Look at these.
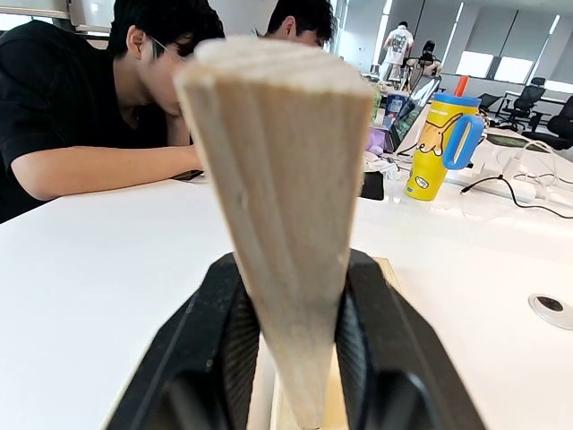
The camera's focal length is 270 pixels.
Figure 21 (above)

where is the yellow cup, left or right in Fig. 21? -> right
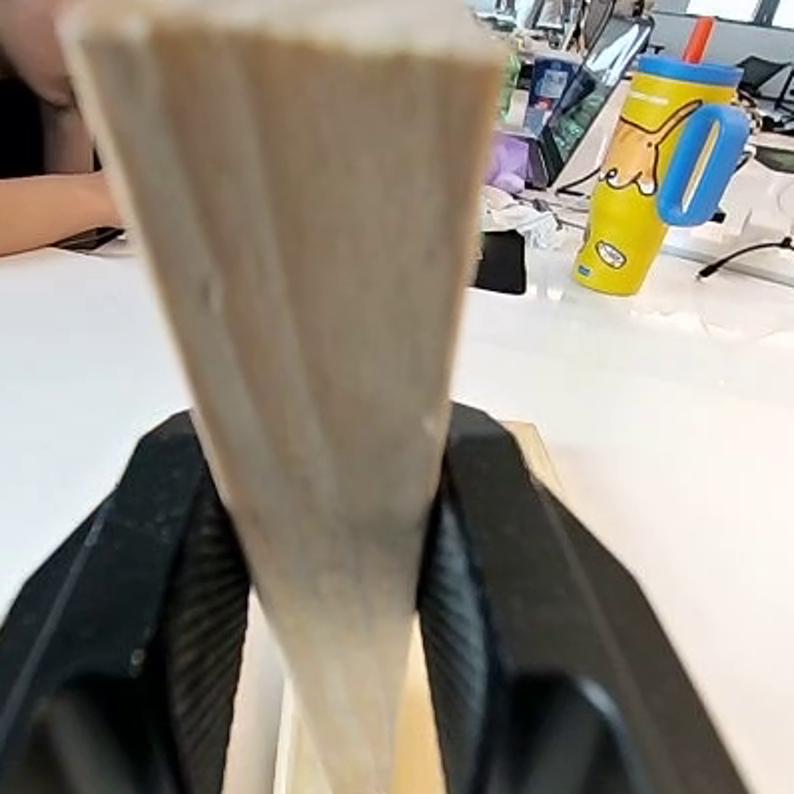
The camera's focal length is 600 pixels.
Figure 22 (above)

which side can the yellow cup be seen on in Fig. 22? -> right
